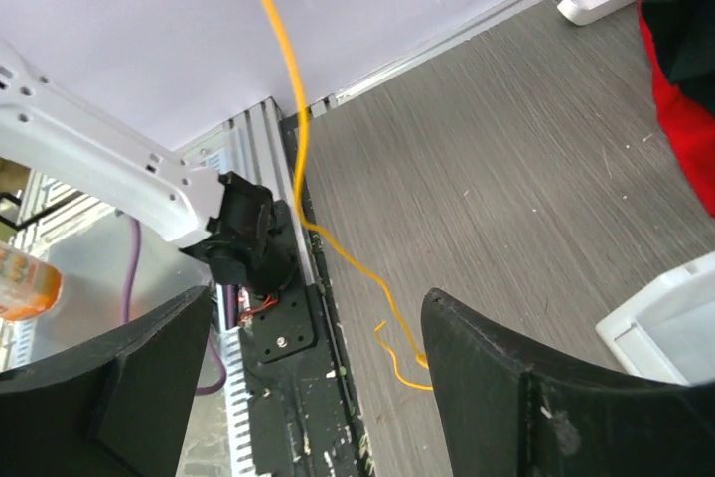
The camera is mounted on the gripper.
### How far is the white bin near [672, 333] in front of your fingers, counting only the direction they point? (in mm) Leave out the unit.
69

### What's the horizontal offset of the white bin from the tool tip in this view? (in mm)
265 to the right

